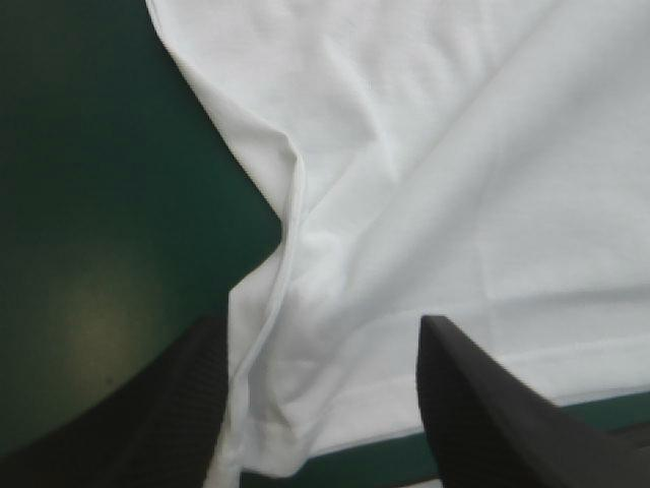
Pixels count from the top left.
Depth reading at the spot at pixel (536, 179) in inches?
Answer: 9.0 inches
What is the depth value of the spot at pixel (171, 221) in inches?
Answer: 8.8 inches
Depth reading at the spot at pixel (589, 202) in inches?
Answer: 8.9 inches
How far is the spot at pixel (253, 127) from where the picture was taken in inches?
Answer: 8.9 inches
